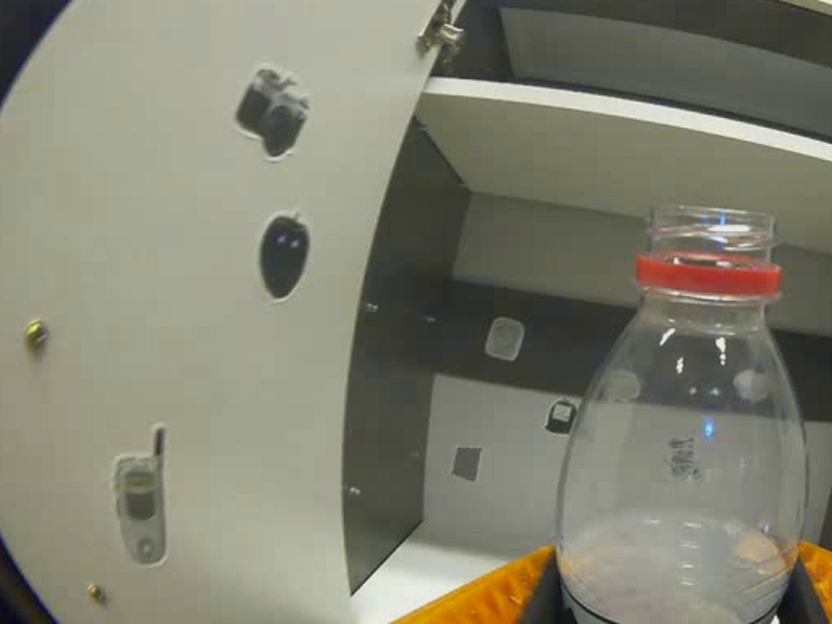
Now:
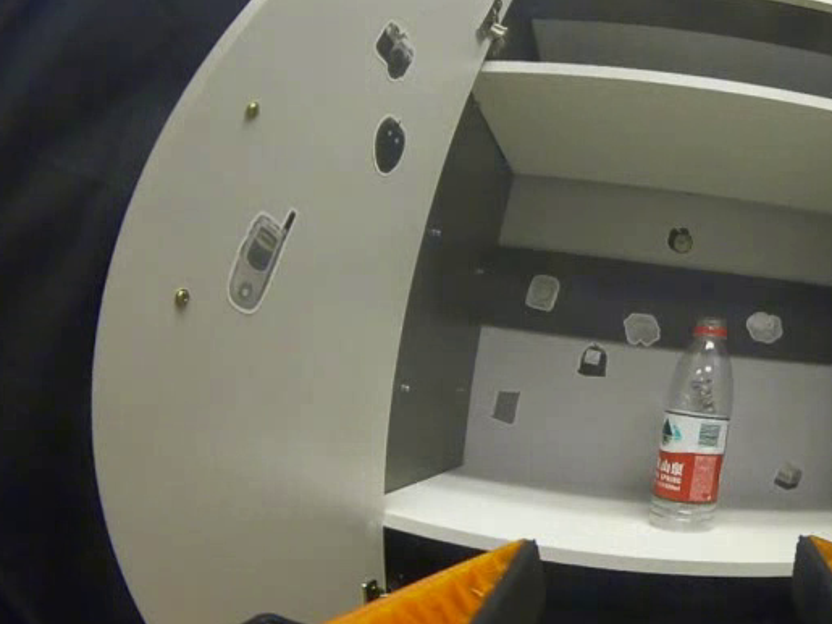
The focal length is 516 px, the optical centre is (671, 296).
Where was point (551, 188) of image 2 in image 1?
[514, 211]
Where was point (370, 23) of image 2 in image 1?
[232, 71]
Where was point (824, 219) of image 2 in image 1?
[827, 259]
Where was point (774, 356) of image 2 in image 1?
[761, 413]
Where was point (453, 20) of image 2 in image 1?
[387, 26]
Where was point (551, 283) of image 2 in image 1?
[514, 328]
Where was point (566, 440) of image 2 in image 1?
[532, 501]
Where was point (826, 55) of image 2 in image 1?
out of view
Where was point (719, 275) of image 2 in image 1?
hidden
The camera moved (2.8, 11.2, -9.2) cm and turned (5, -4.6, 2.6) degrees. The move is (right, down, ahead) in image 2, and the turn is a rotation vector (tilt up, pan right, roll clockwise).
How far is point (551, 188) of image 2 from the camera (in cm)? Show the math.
Same point in image 1: (514, 211)
Lens distortion: too large to triangulate
Depth by eye ≈ 65.4 cm
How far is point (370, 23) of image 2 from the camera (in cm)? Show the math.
Same point in image 1: (232, 71)
Lens distortion: too large to triangulate
Depth by eye ≈ 21.8 cm
